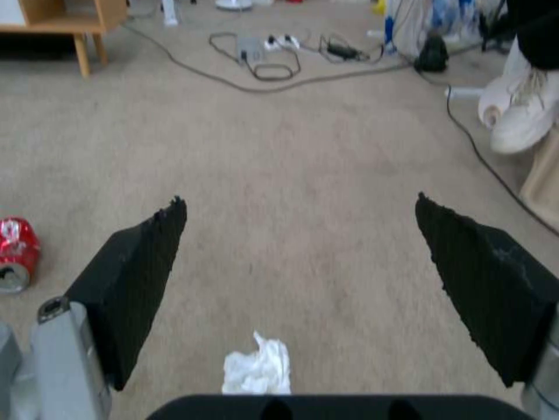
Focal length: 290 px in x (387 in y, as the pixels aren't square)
lens-to-tissue at (258,368) distance (cm) ... 45.9
lens-to-spot at (279,174) distance (cm) ... 84.0
lens-to-spot at (325,322) distance (cm) ... 53.0
lens-to-spot at (324,44) distance (cm) ... 184.9
lens-to-spot at (444,67) distance (cm) ... 155.0
lens-to-spot at (290,271) distance (cm) ... 60.6
the spot at (357,178) camera depth (cm) ... 84.7
distance from camera to the spot at (236,193) (cm) ... 77.6
